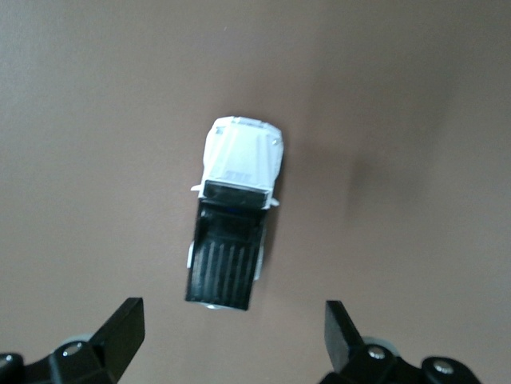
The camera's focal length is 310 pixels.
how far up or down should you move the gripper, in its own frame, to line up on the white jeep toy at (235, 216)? 1.6 inches up
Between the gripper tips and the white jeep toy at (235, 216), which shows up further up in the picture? the white jeep toy at (235, 216)
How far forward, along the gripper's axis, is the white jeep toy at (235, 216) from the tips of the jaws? roughly 1.7 inches
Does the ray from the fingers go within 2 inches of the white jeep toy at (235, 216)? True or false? true
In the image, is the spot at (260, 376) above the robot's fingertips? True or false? false
